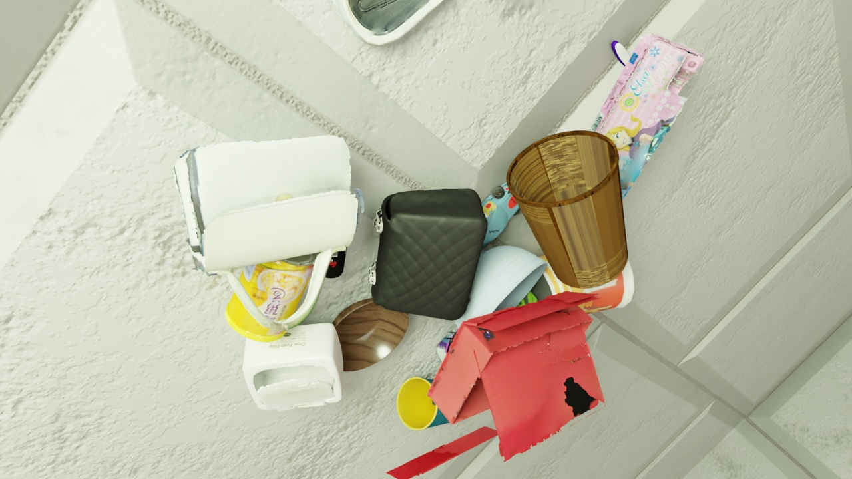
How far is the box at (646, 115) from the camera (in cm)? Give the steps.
Opposite edges: (686, 46), (622, 195)
Real size: about 20.7 cm
Size in the image = sqrt((686 - 622)^2 + (195 - 46)^2) = 162 px
Focal length: about 610 px
Distance from the camera = focal length * real size / size in the image = 610 * 20.7 / 162 = 77.9 cm
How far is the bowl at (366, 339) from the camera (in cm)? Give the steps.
Opposite edges: (332, 322), (409, 322)
Real size: about 9.8 cm
Size in the image = 409 - 332 = 77 px
Distance from the camera = focal length * real size / size in the image = 610 * 9.8 / 77 = 77.6 cm
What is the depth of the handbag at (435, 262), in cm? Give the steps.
Opposite edges: (429, 189), (429, 317)
Real size: about 15.2 cm
Size in the image = 317 - 189 = 128 px
Distance from the camera = focal length * real size / size in the image = 610 * 15.2 / 128 = 72.4 cm
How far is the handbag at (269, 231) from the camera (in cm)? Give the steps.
Opposite edges: (275, 140), (274, 334)
Real size: about 17.5 cm
Size in the image = sqrt((275 - 274)^2 + (334 - 140)^2) = 194 px
Distance from the camera = focal length * real size / size in the image = 610 * 17.5 / 194 = 55.0 cm
